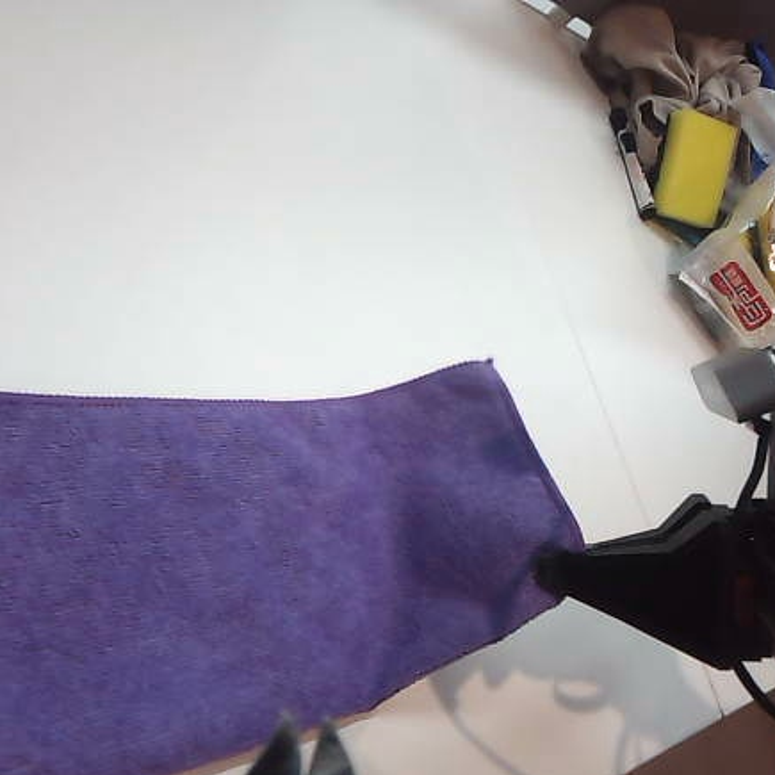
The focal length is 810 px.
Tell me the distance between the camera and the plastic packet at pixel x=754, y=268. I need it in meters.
About 0.774m
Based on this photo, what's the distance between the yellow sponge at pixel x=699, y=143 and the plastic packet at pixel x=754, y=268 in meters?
About 0.147m
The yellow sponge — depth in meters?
About 0.820m
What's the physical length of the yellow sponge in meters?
About 0.106m
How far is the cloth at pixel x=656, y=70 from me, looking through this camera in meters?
About 0.849m
